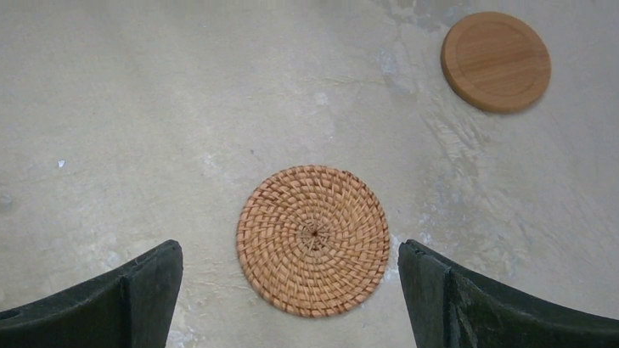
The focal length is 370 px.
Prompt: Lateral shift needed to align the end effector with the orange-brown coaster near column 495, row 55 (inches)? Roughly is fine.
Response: 7 in to the right.

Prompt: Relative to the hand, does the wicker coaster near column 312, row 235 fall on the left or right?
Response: Right.

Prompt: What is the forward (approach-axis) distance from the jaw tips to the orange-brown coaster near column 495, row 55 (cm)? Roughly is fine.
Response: Approximately 20 cm.

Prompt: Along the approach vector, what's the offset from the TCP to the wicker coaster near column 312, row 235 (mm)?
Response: Approximately 66 mm.

